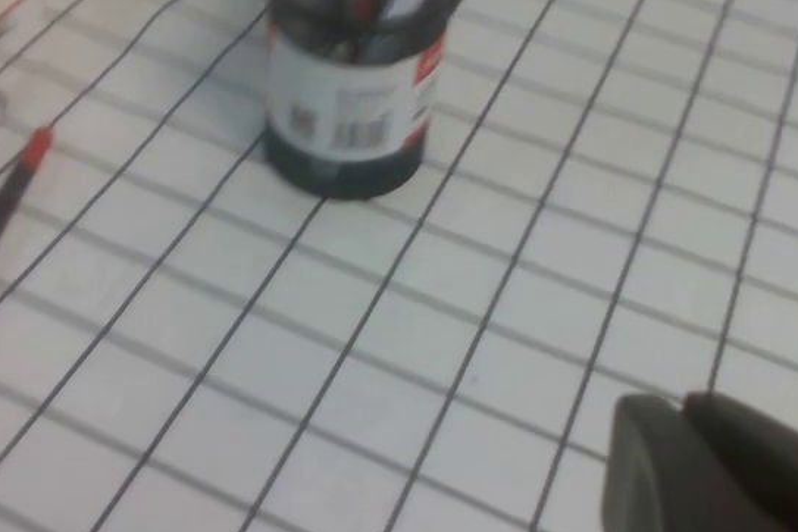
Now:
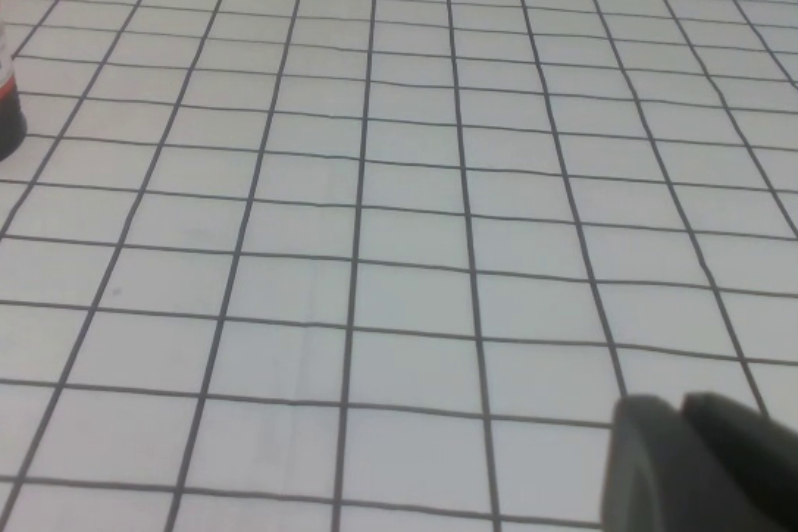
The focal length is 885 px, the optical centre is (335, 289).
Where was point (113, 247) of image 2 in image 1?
[477, 322]
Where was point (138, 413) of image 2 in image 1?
[475, 519]
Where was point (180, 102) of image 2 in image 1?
[569, 150]
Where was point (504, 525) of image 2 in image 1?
out of view
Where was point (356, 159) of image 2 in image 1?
[731, 276]
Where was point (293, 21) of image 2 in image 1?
[706, 59]
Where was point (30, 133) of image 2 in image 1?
[427, 158]
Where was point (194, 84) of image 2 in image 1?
[588, 128]
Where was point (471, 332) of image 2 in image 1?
out of view
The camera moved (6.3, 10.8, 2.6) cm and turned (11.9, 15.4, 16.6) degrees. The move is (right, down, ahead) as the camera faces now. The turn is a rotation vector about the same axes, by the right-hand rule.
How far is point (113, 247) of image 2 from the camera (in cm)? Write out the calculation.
Same point in image 1: (477, 322)
Lens distortion: small
Without the rotation = (477, 322) rotated by (-11.9, -15.4, -16.6) degrees = (271, 499)
Shift in y = 499 - 247 = 252 px
Pixels from centre = 499 - 289 = 210 px
Depth = (focal length × move down - pixels from centre × move ahead) / shift = (885 × 10.8 - 210 × 2.6) / 252 = (9558 - 546) / 252 = 9012 / 252 = 35.8 cm
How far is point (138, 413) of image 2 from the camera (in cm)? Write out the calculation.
Same point in image 1: (475, 519)
Lens distortion: small
Without the rotation = (475, 519) rotated by (-11.9, -15.4, -16.6) degrees = (331, 703)
Shift in y = 703 - 413 = 290 px
Pixels from centre = 703 - 289 = 414 px
Depth = (focal length × move down - pixels from centre × move ahead) / shift = (885 × 10.8 - 414 × 2.6) / 290 = (9558 - 1076.4) / 290 = 8481.6 / 290 = 29.2 cm
